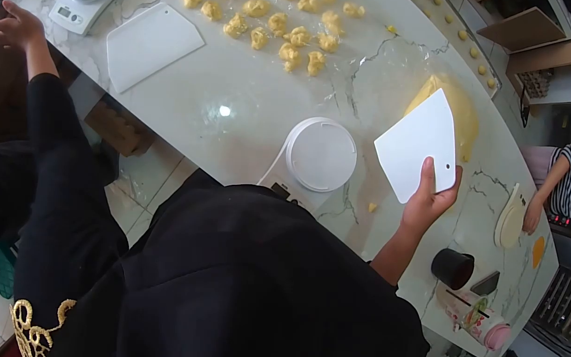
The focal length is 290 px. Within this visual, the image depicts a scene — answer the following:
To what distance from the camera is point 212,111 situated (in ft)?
1.648

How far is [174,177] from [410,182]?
1.143 metres

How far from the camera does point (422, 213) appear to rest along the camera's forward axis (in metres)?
0.355

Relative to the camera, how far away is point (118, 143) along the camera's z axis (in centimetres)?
100.7

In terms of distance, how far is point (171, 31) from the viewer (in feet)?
1.496

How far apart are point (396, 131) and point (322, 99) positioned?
16.7cm

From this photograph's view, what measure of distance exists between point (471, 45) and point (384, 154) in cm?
91.8

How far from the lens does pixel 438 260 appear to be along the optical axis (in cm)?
65.4

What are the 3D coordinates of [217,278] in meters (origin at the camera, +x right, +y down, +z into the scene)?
(-0.034, 0.053, 0.143)

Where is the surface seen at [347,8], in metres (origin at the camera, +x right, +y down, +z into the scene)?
(0.140, -0.334, 0.498)

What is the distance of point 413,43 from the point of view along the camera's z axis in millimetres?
555

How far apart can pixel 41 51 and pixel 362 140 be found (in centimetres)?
60.8

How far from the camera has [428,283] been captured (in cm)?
66.9

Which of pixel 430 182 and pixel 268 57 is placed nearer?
pixel 430 182

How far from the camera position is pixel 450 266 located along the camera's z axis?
0.628 meters

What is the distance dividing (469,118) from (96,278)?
0.721 m

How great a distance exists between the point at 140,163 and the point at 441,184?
4.239 ft

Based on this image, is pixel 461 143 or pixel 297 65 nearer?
pixel 297 65

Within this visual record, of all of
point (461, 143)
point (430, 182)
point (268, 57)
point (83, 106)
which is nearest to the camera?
point (430, 182)

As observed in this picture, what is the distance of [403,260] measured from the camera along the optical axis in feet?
1.286

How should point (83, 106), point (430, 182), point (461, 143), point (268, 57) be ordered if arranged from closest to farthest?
point (430, 182), point (268, 57), point (461, 143), point (83, 106)

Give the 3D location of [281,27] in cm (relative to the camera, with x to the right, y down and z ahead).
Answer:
(0.0, -28.1, 48.5)
